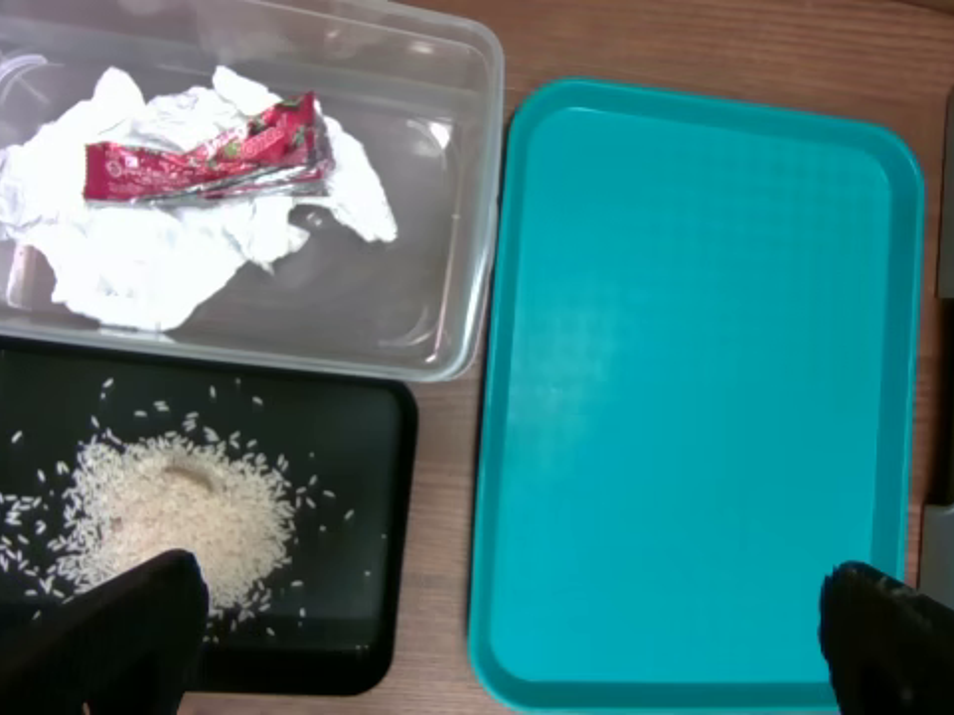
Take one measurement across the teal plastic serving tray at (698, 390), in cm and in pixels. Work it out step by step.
Physical size: about 30.3 cm
Edges: (485, 390), (910, 416)
Apparent size = sqrt((910 - 485)^2 + (416 - 390)^2) = 426 px
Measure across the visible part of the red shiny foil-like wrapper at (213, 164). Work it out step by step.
Physical size: about 13.3 cm
Edges: (84, 195), (326, 139)
Apparent size = sqrt((326 - 84)^2 + (195 - 139)^2) = 248 px
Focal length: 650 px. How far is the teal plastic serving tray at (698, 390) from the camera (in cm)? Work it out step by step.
Depth = focal length * physical size / apparent size = 650 * 30.3 / 426 = 46.2 cm
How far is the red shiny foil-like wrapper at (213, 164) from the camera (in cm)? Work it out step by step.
Depth = focal length * physical size / apparent size = 650 * 13.3 / 248 = 34.9 cm
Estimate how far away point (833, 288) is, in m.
0.465
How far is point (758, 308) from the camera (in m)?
0.456
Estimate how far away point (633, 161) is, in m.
0.445
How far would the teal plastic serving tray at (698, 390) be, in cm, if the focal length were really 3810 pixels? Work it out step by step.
Depth = focal length * physical size / apparent size = 3810 * 30.3 / 426 = 271.0 cm
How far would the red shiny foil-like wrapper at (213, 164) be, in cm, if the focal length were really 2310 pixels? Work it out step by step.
Depth = focal length * physical size / apparent size = 2310 * 13.3 / 248 = 123.9 cm
